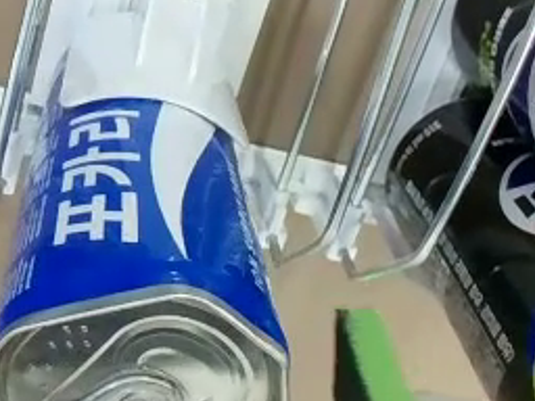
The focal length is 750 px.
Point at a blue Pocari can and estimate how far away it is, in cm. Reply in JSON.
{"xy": [138, 358], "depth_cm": 11.4}
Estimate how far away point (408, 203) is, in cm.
23.5
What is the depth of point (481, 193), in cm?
19.5
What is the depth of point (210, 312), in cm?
11.2
